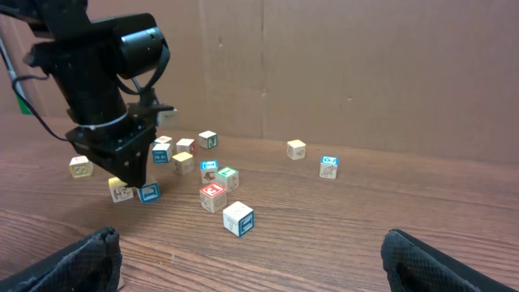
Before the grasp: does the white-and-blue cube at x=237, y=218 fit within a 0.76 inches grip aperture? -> No.
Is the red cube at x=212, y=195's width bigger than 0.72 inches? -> Yes.
